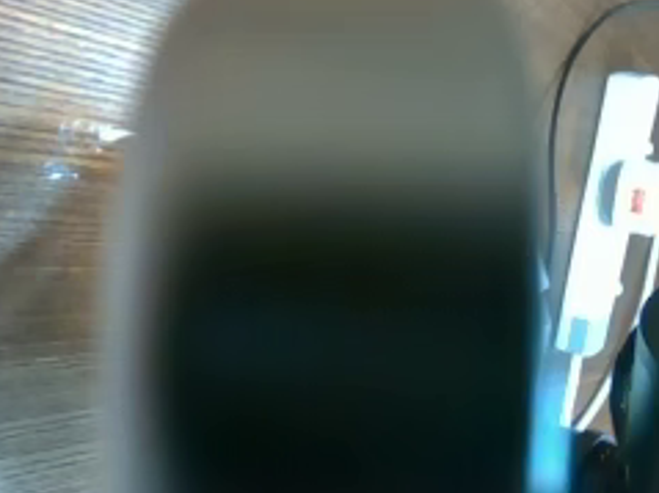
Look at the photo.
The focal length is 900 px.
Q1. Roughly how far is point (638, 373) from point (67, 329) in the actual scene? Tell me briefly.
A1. Going straight from point (638, 373) to point (67, 329) covers 17.1 centimetres.

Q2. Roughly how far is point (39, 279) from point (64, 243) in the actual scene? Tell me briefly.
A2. Going straight from point (39, 279) to point (64, 243) covers 1.3 centimetres.

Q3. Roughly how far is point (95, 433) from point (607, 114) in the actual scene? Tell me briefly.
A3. Going straight from point (95, 433) to point (607, 114) covers 44.8 centimetres.

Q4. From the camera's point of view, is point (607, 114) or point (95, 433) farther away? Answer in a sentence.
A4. Of the pair point (95, 433) and point (607, 114), the one farther out is point (607, 114).

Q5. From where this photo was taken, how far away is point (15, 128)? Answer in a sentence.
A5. The distance between the camera and point (15, 128) comes out to 25.2 centimetres.

